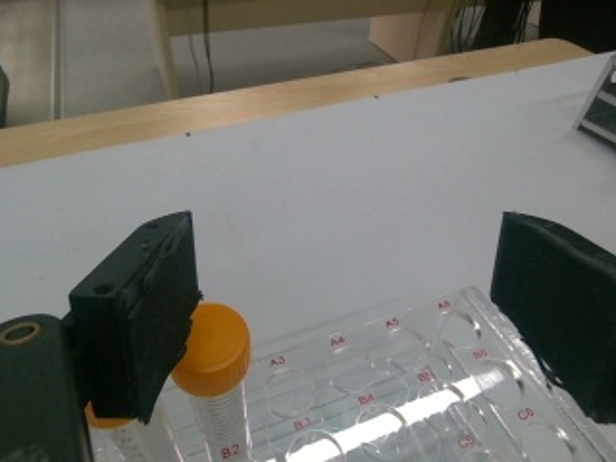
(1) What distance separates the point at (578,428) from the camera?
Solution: It's roughly 14.2 cm from the lens.
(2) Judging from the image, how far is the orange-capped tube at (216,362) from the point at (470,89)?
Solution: Best guess: 46.3 cm.
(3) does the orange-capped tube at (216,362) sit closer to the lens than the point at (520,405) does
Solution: yes
